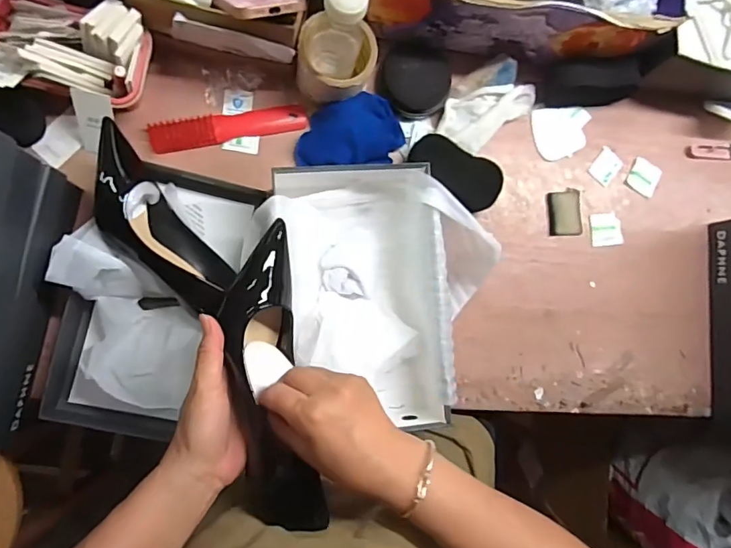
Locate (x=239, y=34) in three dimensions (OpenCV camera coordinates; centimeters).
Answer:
(-14.0, -26.5, 54.1)

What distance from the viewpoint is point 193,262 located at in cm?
56.9

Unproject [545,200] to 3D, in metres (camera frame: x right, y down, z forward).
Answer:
(0.246, -0.100, 0.678)

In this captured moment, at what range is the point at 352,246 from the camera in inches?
23.73

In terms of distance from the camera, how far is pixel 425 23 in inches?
23.34

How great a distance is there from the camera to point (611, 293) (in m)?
0.690

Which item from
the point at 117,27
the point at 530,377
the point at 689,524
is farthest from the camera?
the point at 689,524

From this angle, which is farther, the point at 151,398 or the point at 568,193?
the point at 568,193

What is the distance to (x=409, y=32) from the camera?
2.019ft

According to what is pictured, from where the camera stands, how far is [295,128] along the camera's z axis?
2.021 feet

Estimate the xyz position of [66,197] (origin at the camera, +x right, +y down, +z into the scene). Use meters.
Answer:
(-0.329, -0.084, 0.531)

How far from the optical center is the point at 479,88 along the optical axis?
0.640 m

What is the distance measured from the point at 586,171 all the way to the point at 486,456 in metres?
0.412

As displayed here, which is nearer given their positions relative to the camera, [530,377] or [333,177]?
[333,177]

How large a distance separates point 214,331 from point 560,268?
492mm

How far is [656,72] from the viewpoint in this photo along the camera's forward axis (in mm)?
641

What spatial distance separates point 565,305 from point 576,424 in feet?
1.716

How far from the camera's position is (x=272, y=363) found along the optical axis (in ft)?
1.386

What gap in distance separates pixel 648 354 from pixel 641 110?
339 mm

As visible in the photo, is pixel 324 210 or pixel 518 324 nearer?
pixel 324 210

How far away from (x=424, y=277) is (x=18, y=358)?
1.448 ft

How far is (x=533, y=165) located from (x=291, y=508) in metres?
0.538

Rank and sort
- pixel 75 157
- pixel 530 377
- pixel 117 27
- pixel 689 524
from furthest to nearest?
pixel 689 524 > pixel 530 377 > pixel 75 157 > pixel 117 27
